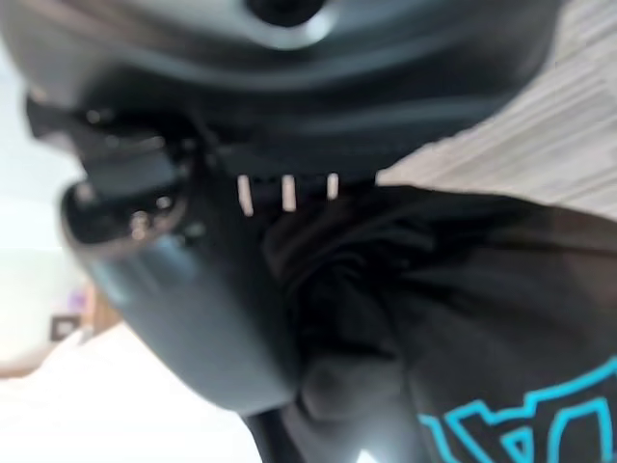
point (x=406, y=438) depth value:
9.2 cm
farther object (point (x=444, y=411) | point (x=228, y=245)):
Point (x=444, y=411)
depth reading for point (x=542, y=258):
9.3 cm
